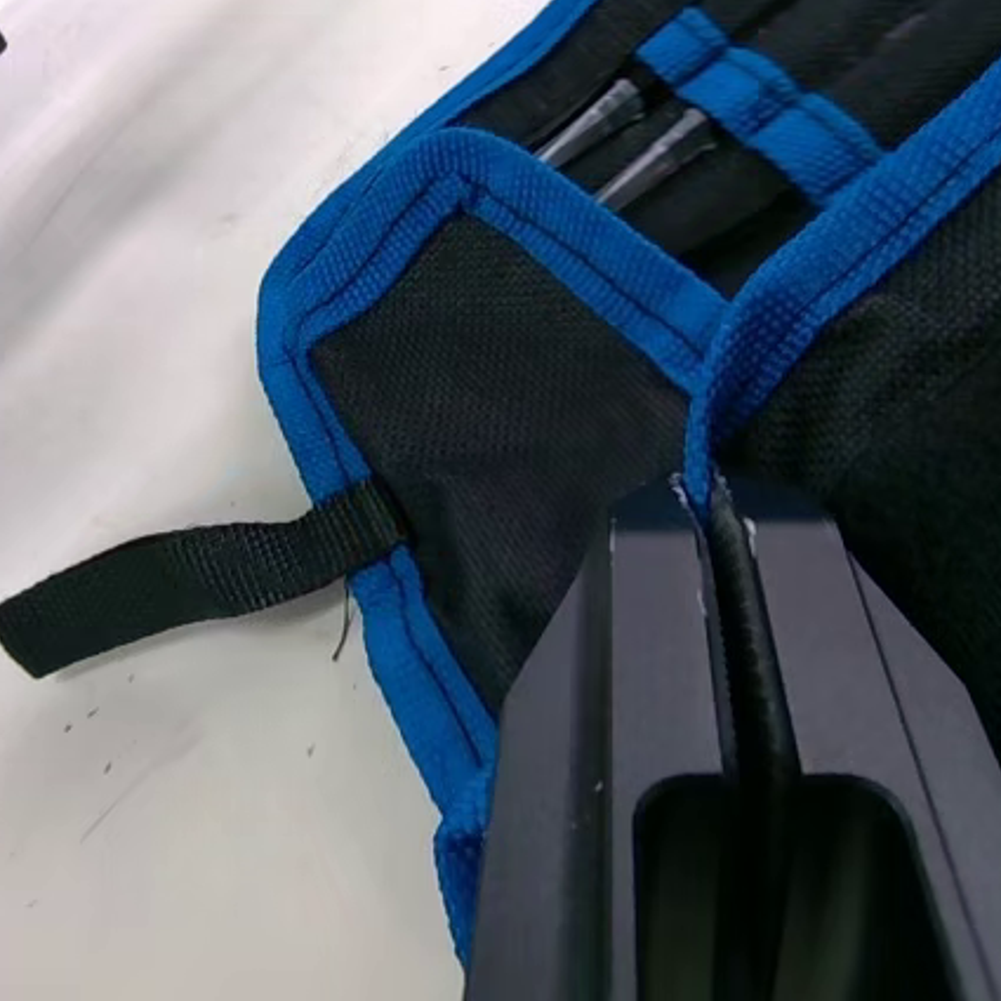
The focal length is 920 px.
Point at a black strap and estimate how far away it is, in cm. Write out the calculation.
Location: (149, 585)
Opposite edges: (181, 531), (208, 618)
Size in the image = sqrt((208 - 181)^2 + (618 - 531)^2) = 91 px
True size: about 1.4 cm
Distance from the camera = focal length * true size / size in the image = 920 * 1.4 / 91 = 14.2 cm
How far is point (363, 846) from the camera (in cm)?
11.1
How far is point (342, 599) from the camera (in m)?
0.127
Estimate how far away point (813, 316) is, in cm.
10.2
